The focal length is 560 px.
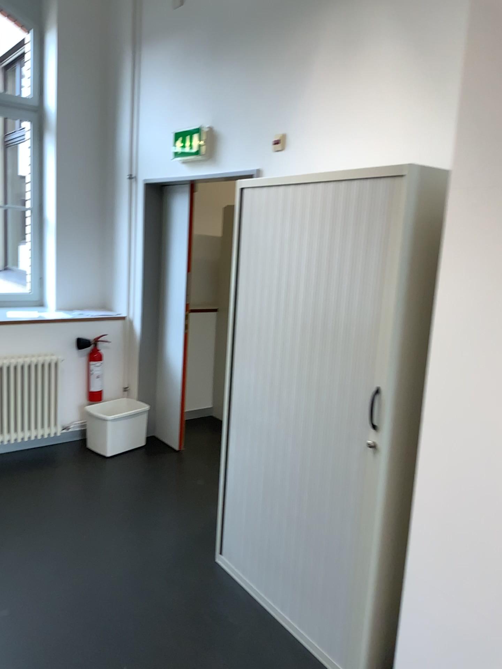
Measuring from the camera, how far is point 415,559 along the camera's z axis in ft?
5.94

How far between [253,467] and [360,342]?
0.91 metres

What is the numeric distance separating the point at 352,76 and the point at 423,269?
1.21 metres

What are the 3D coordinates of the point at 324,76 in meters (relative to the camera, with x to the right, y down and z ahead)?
(0.36, -1.22, 2.69)

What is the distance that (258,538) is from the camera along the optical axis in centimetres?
252

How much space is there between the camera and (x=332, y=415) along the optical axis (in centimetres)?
208

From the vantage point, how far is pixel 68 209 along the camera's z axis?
450 cm

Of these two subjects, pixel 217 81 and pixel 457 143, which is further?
pixel 217 81

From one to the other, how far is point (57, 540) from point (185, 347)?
2134 mm

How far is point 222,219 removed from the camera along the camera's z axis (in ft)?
15.5

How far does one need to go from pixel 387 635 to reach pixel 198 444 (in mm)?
2524

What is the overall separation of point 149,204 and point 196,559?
8.52ft

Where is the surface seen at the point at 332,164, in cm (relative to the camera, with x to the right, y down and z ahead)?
(39, -78, 268)

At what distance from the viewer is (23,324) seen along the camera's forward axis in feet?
13.1

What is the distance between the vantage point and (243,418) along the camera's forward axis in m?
2.60

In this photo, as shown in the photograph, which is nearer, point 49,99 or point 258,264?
point 258,264

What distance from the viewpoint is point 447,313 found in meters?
1.68

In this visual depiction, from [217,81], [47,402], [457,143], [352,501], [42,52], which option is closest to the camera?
[457,143]

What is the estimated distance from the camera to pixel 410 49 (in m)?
2.31

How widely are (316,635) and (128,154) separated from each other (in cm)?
355

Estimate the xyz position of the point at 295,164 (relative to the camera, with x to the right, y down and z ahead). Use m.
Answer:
(0.23, -0.84, 2.88)

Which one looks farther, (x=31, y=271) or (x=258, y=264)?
(x=31, y=271)

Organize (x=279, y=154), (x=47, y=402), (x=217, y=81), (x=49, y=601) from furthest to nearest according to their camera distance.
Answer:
(x=47, y=402)
(x=217, y=81)
(x=279, y=154)
(x=49, y=601)
